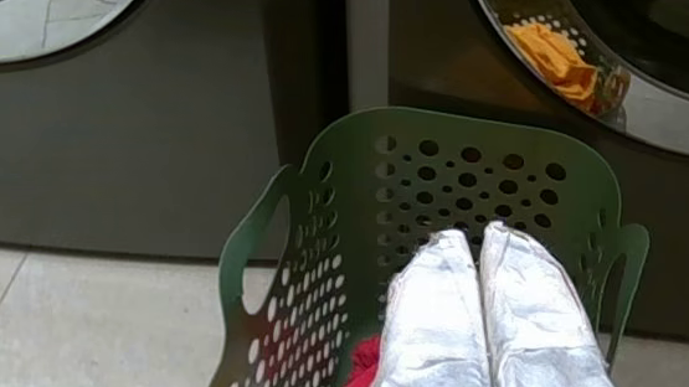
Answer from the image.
Who's closer to the camera, point (602, 285) or the green laundry basket located at (407, 210)? -> Point (602, 285)
Who's closer to the camera, point (683, 87) or point (631, 382)? -> Point (683, 87)
Who's closer to the camera, point (222, 104) or point (26, 331)? -> Point (222, 104)
Who's closer to the camera, point (113, 285) or point (666, 17)? -> Point (666, 17)
